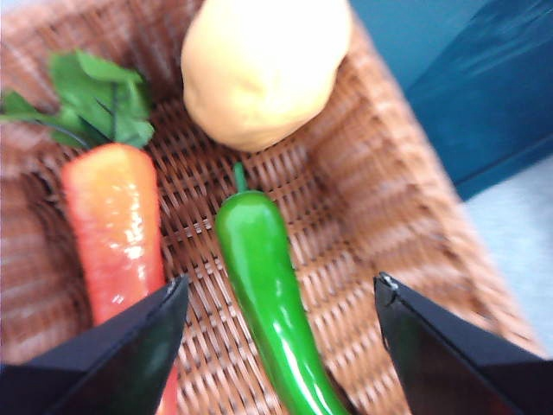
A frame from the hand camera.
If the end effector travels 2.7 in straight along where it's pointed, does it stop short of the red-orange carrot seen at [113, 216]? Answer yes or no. No
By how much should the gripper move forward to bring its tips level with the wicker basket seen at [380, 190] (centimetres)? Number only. 6.5
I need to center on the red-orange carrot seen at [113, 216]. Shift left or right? left
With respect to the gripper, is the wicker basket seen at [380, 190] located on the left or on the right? right
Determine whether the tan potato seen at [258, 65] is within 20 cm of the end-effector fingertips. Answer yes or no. Yes
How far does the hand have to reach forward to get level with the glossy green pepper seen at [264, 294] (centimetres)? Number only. 3.6
